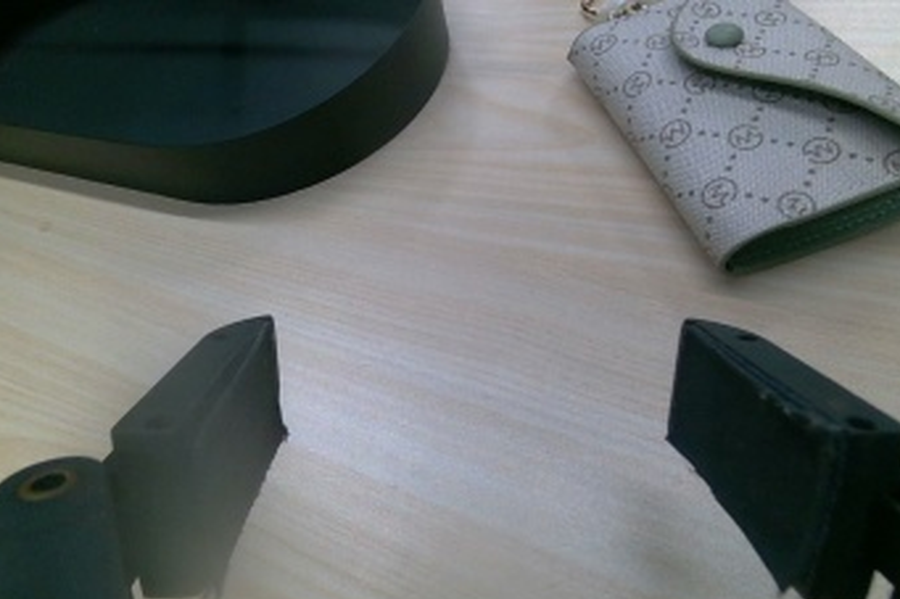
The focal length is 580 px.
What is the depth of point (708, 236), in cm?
15.0
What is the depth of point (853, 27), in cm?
19.5
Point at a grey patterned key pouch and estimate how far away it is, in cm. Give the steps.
Position in the image: (795, 151)
Edge pixels: (663, 186), (854, 50)
Apparent size = √((854 − 663)² + (186 − 50)²) = 234 px
Physical size ≈ 6.1 cm
Distance from the camera = focal length × physical size / apparent size = 580 × 6.1 / 234 = 15.1 cm
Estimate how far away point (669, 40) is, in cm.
17.8
